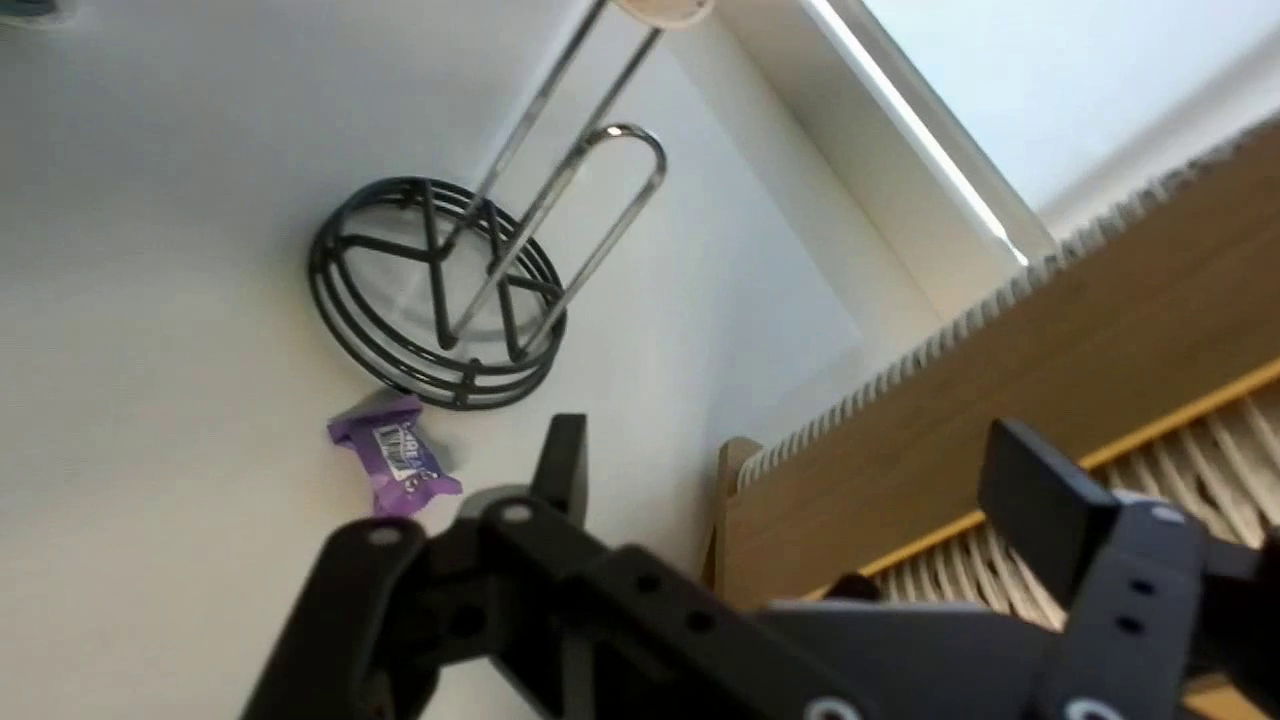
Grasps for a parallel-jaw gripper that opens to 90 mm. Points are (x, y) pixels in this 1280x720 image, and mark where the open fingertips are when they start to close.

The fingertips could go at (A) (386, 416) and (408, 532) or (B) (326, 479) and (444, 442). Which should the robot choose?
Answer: B

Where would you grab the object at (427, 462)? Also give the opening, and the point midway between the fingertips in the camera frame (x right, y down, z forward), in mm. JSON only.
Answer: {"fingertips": [[336, 479], [437, 444]], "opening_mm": 61, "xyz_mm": [-136, 52, 393]}

